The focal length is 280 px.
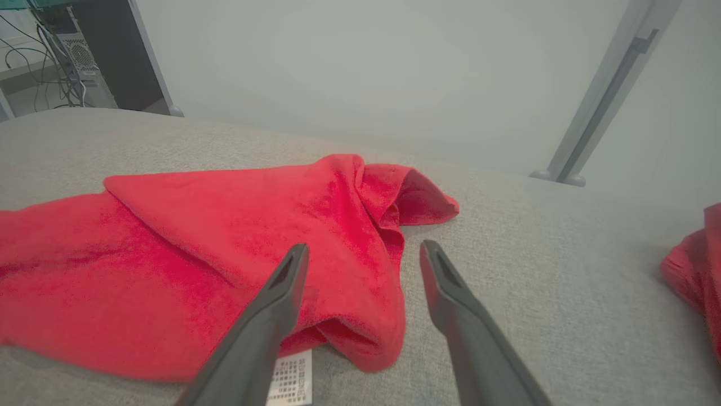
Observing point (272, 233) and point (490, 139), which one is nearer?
point (272, 233)

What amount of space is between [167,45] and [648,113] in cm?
102.9

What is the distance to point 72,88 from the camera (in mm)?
1178

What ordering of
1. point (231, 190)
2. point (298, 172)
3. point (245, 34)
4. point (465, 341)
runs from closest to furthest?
1. point (465, 341)
2. point (231, 190)
3. point (298, 172)
4. point (245, 34)

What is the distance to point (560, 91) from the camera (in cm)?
49.1

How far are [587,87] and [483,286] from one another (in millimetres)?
513

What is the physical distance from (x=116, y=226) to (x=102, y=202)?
2.3 centimetres

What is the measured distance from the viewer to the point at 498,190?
28.9cm

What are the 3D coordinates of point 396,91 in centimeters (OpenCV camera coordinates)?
(7.6, -28.0, 57.6)

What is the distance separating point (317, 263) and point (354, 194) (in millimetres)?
65

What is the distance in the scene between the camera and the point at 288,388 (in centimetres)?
13.8

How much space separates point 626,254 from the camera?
0.736ft

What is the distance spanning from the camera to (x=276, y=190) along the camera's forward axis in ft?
0.572

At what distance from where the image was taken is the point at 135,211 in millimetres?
143

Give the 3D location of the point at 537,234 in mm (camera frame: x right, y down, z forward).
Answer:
(151, 7, 235)

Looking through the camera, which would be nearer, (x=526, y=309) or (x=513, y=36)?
(x=526, y=309)

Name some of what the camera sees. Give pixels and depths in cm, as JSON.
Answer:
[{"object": "grey post", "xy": [597, 106], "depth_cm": 49.0}, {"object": "red fabric", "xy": [225, 237], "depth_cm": 13.4}]

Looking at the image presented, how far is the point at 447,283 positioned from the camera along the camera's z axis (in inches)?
3.29
